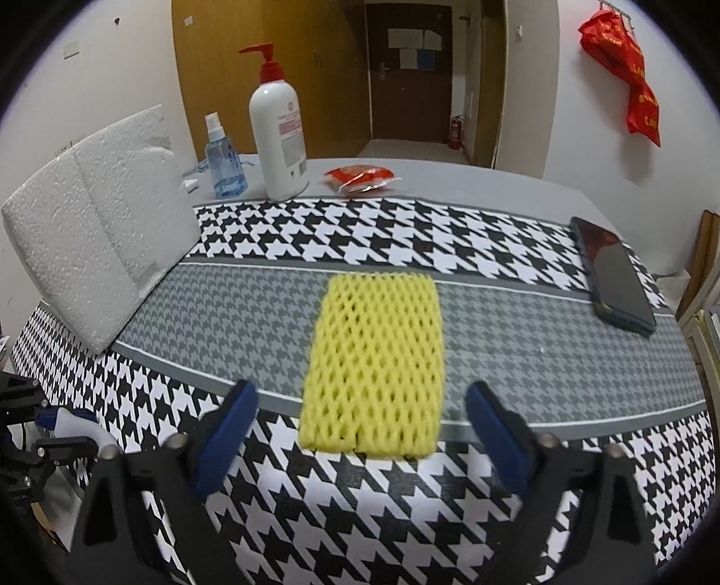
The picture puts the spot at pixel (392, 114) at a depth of 2.948 m.
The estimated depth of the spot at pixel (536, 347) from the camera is 0.149 m.
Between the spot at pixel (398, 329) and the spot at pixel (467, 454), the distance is 0.076 m.
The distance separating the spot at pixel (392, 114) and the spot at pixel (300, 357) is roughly 3.788 m.
